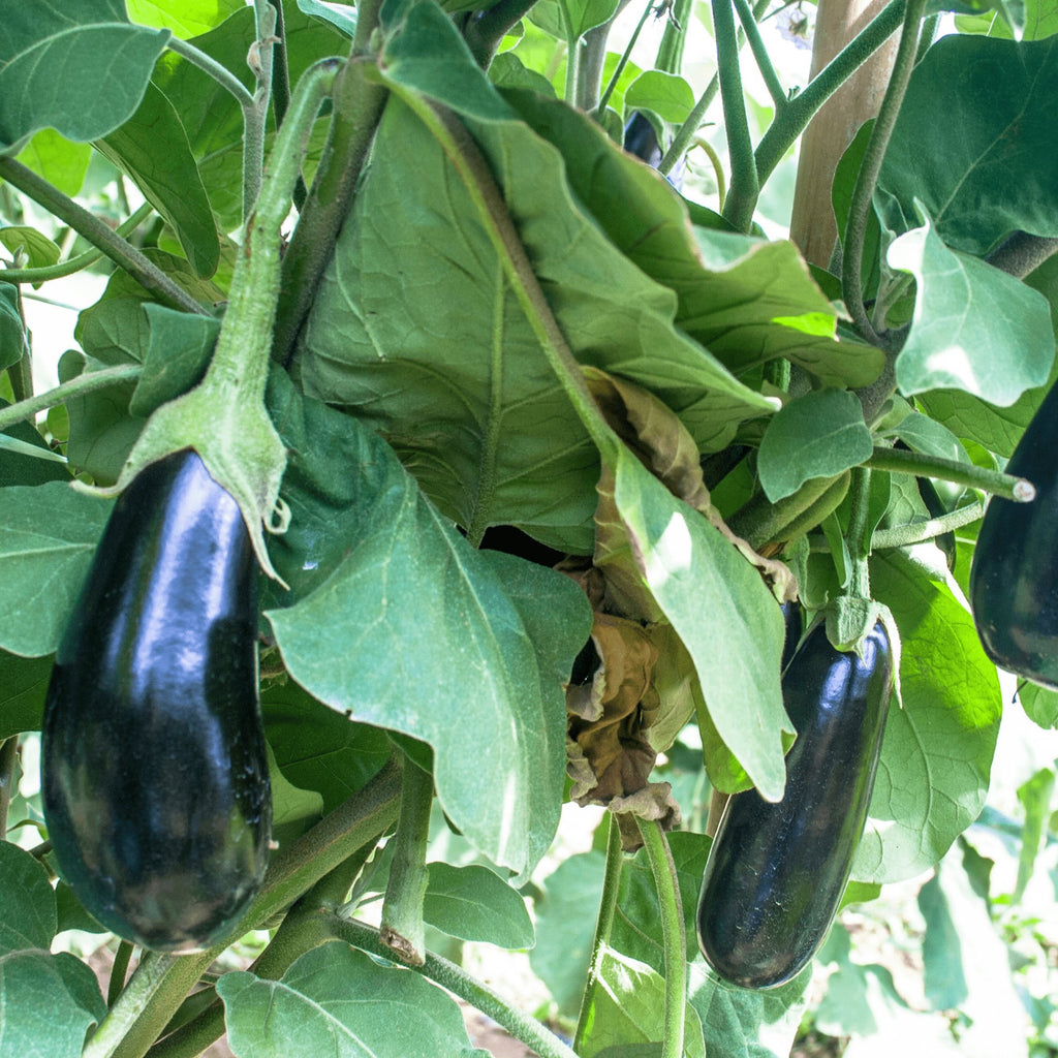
[INFO] farther item, point column 971, row 165 vs the large green leaf at column 425, row 628: Point column 971, row 165
[INFO] the pale green leaf at column 712, row 617 depth estimate: 59.7 cm
[INFO] farther one between point column 49, row 57 and the ripe eggplant fruit at column 160, row 719: Point column 49, row 57
[INFO] range to point column 424, row 184: 59.4 cm
